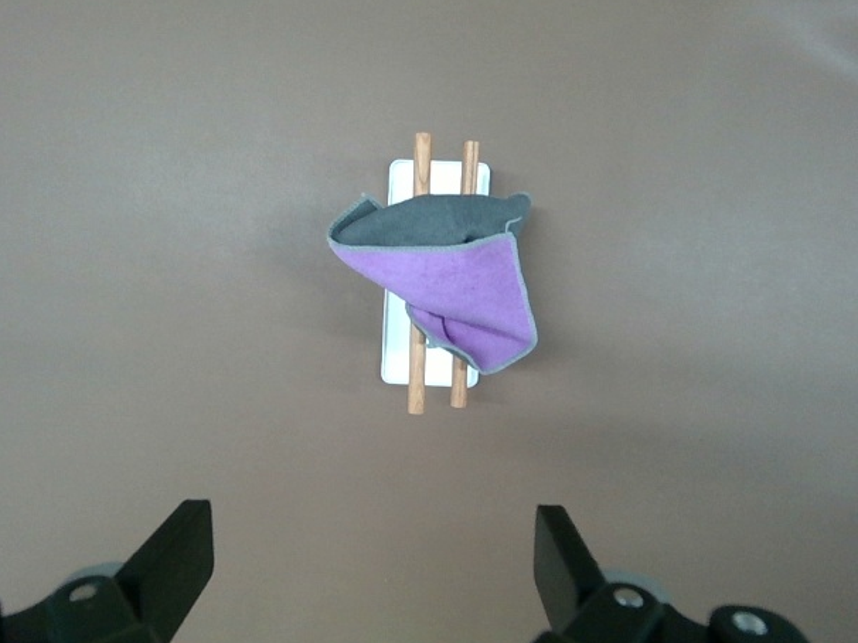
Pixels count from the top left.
To grab the cloth @ column 441, row 251, do I steer left or right?
Answer:
right
Along the gripper's forward direction, how far do the fingertips have left to the cloth @ column 441, row 251?
Answer:
281 mm
